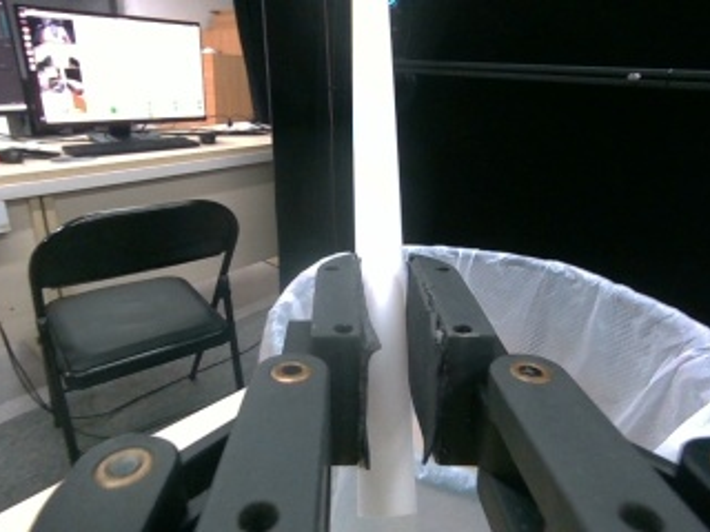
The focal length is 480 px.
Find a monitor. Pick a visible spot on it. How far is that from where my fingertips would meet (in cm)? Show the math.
Where the fingertips would meet: at (378, 298), depth ≈ 11.4 cm
Monitor: at (114, 65), depth ≈ 165.0 cm
Ahead = object depth − fingertip depth = 165.0 − 11.4 = 153.6 cm
Right of the fingertips ≈ -78.0 cm
Down from the fingertips ≈ -70.1 cm
Straight-line distance = √(ahead² + right² + down²) = √(153.6² + (-78.0)² + (-70.1)²) = 186.0 cm
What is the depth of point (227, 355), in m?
1.794
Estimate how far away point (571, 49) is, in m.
1.211
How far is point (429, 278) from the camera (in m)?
0.096
